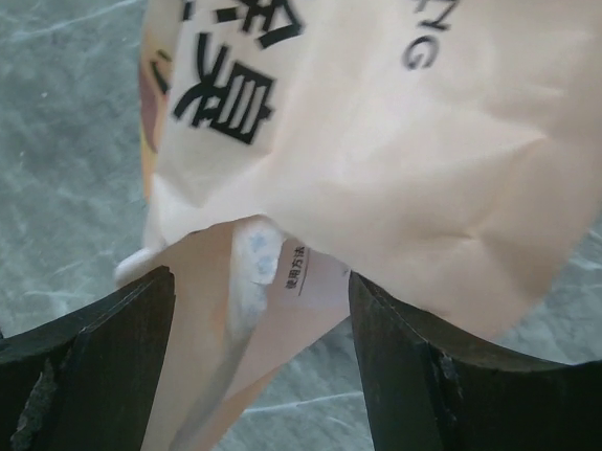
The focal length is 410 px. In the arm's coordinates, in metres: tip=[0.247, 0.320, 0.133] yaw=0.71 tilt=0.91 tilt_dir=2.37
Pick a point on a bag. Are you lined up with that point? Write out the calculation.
Bag: pixel (407, 123)
Spot straight below the gripper: (260, 278)
Error right in the image ~ 0.043 m
Error up in the image ~ 0.041 m
Image right, in the arm's axes = (cos(yaw), sin(yaw)) = (cos(0.71), sin(0.71)) = (0.758, 0.652)
Image up, in the arm's axes = (-sin(yaw), cos(yaw)) = (-0.652, 0.758)
Move = error right * image right + error up * image up = 0.043 * (0.758, 0.652) + 0.041 * (-0.652, 0.758) = (0.006, 0.059) m
New position = tip + move = (0.247, 0.320) + (0.006, 0.059) = (0.253, 0.379) m
Distance to move = sqrt(0.006**2 + 0.059**2) = 0.059 m
Lined up (within 0.02 m)? 0.059 >= 0.02, so no
